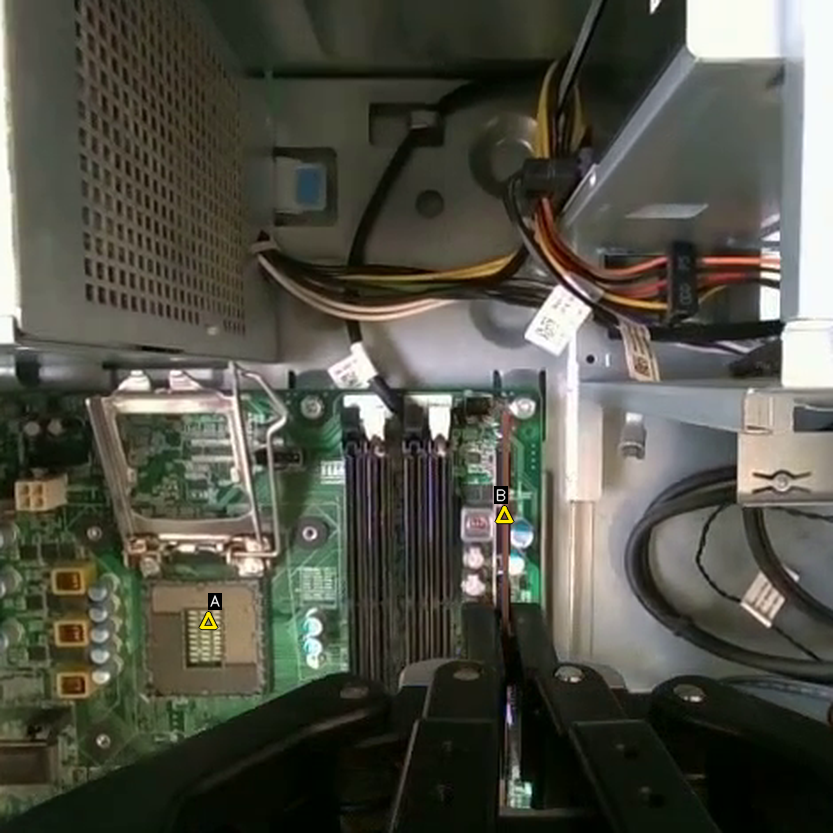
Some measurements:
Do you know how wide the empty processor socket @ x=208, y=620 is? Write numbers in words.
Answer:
Four centimetres
